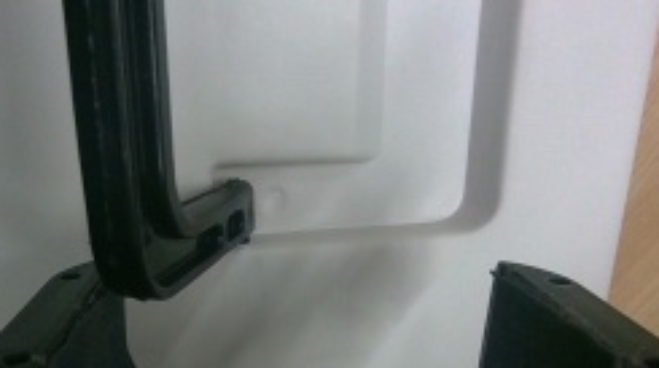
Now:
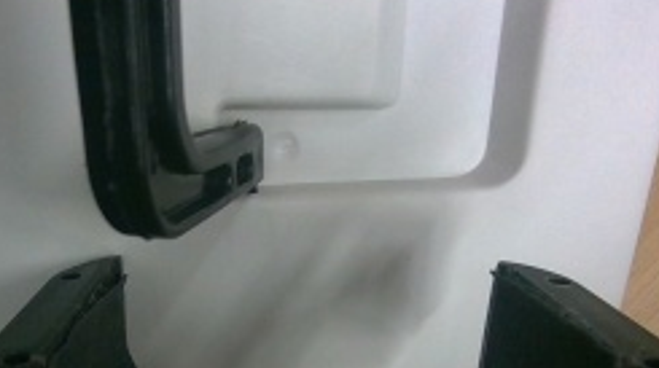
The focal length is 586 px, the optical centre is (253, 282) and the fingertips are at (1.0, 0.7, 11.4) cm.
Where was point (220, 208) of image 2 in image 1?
[212, 264]
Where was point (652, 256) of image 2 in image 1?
[634, 288]
